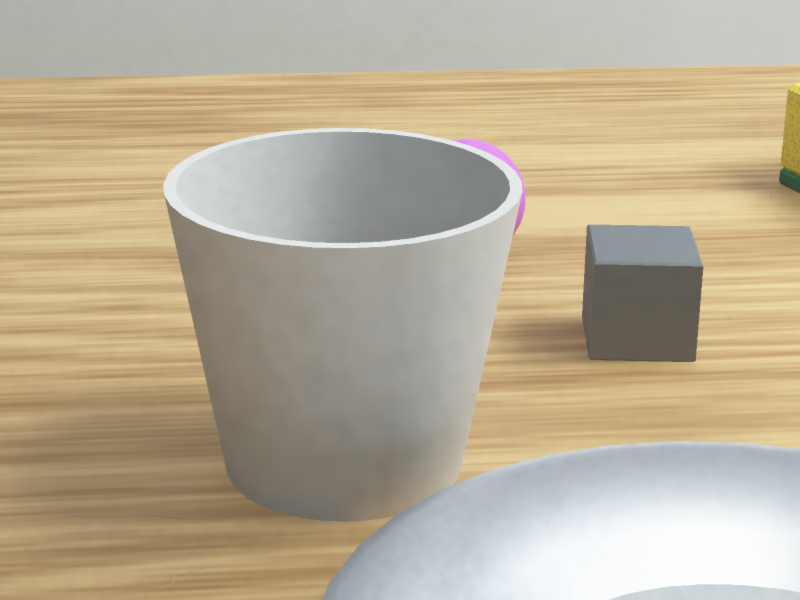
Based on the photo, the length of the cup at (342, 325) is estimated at 10.7 cm.
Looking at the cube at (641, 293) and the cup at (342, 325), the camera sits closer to the cup.
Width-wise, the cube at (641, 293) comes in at 3.6 cm.
